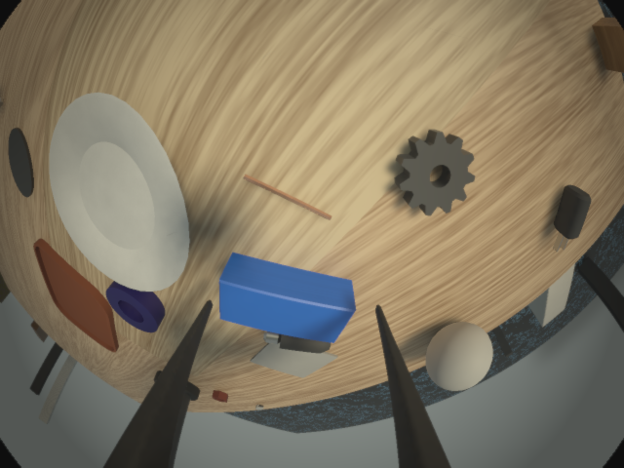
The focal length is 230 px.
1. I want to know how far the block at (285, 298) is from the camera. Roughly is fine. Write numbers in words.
thirteen centimetres
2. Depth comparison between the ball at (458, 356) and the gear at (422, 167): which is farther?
the ball
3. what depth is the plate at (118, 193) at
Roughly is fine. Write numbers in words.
twelve centimetres
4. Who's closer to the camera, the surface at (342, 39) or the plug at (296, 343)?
the surface at (342, 39)
